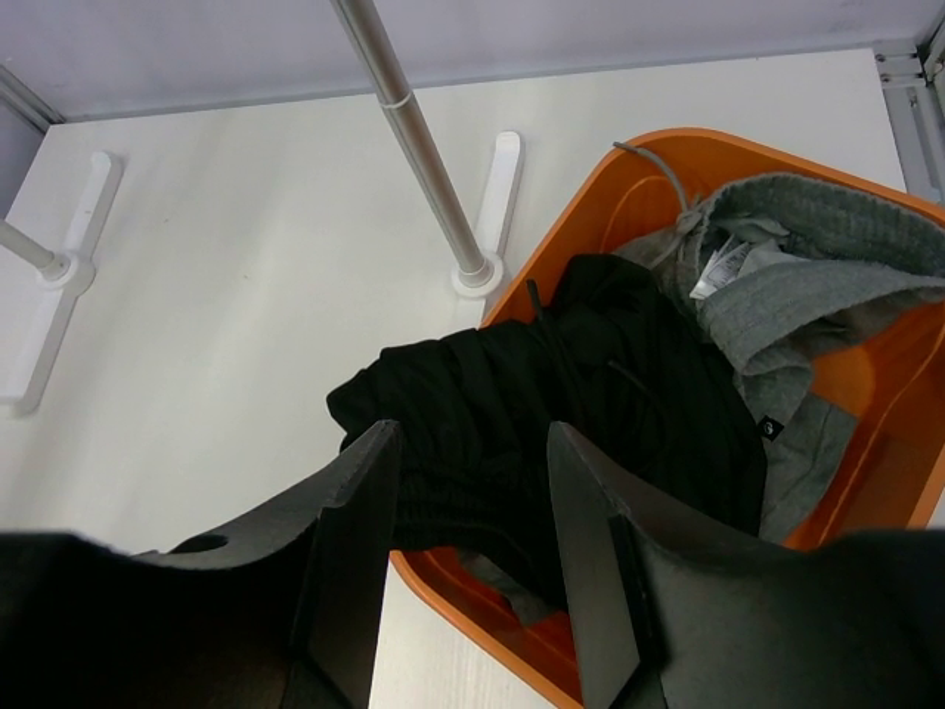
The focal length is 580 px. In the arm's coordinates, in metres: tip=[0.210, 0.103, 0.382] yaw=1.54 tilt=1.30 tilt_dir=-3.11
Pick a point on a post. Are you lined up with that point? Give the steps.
Post: at (464, 251)
Going straight down, the gripper lands at: (569, 564)
Error right in the image ≈ -0.072 m
Error up in the image ≈ 0.266 m
Image right, in the arm's axes = (cos(yaw), sin(yaw)) = (cos(1.54), sin(1.54)) = (0.031, 1.000)
Image up, in the arm's axes = (-sin(yaw), cos(yaw)) = (-1.000, 0.031)
Move = error right * image right + error up * image up = -0.072 * (0.031, 1.000) + 0.266 * (-1.000, 0.031) = (-0.268, -0.064) m
New position = tip + move = (0.210, 0.103) + (-0.268, -0.064) = (-0.058, 0.039) m
Distance to move = sqrt((-0.268)^2 + (-0.064)^2) = 0.276 m
Lined up (within 0.02 m)? 0.276 >= 0.02, so no
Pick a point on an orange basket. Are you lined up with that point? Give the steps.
Orange basket: at (888, 380)
Going straight down, the gripper lands at: (569, 564)
Error right in the image ≈ 0.257 m
Error up in the image ≈ 0.125 m
Image right, in the arm's axes = (cos(yaw), sin(yaw)) = (cos(1.54), sin(1.54)) = (0.031, 1.000)
Image up, in the arm's axes = (-sin(yaw), cos(yaw)) = (-1.000, 0.031)
Move = error right * image right + error up * image up = 0.257 * (0.031, 1.000) + 0.125 * (-1.000, 0.031) = (-0.117, 0.261) m
New position = tip + move = (0.210, 0.103) + (-0.117, 0.261) = (0.093, 0.364) m
Distance to move = sqrt((-0.117)^2 + 0.261^2) = 0.286 m
Lined up (within 0.02 m)? 0.286 >= 0.02, so no
